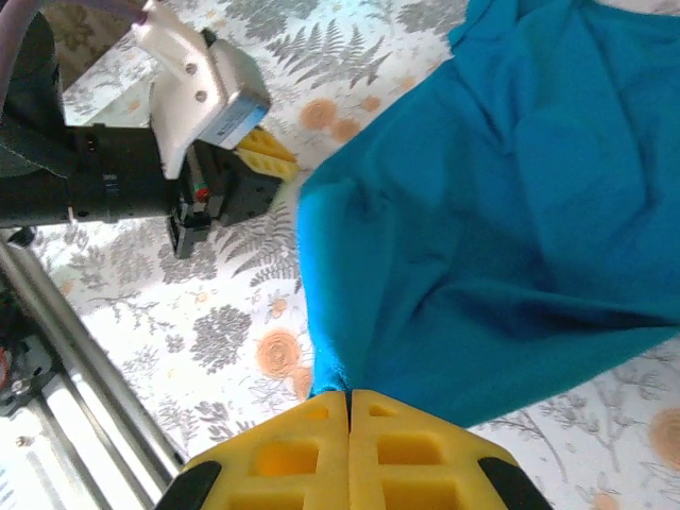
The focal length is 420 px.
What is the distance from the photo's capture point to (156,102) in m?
0.237

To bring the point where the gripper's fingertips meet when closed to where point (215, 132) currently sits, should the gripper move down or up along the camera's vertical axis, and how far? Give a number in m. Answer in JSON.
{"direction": "up", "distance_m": 0.101}

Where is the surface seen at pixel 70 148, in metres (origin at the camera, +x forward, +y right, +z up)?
(0.215, -0.143, 0.056)

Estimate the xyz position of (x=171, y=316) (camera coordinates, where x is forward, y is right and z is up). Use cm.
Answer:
(39.2, -16.3, -5.8)

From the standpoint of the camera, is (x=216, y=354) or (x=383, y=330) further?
(x=216, y=354)

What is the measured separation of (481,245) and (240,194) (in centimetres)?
19.0

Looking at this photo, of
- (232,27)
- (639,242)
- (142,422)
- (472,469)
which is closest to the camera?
(472,469)

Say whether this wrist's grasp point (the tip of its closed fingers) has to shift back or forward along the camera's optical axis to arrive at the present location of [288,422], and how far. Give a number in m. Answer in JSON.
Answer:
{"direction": "back", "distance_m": 0.018}

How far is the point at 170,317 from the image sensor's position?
0.392 m

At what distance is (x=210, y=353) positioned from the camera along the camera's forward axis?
36.8cm

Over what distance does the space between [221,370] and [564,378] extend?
0.266m

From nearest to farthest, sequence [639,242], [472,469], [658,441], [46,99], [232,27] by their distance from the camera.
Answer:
[472,469]
[46,99]
[658,441]
[639,242]
[232,27]

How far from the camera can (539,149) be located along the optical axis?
1.079 ft

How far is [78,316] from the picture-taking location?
42.0cm

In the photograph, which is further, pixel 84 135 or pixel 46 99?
pixel 84 135

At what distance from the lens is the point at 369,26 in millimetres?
472

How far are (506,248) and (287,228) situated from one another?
19.6cm

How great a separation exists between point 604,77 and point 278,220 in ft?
1.010

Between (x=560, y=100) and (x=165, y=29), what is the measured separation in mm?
292

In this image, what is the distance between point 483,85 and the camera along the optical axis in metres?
0.368

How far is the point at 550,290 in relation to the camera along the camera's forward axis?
0.989 ft

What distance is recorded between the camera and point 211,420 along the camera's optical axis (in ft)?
1.131

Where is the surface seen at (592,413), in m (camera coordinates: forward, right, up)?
(0.282, 0.171, -0.109)

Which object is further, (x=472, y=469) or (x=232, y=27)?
(x=232, y=27)

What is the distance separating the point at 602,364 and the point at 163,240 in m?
0.399

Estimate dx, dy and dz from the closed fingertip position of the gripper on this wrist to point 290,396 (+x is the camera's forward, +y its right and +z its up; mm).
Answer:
(243, -44, -80)

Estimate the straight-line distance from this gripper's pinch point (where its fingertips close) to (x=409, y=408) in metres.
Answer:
0.018
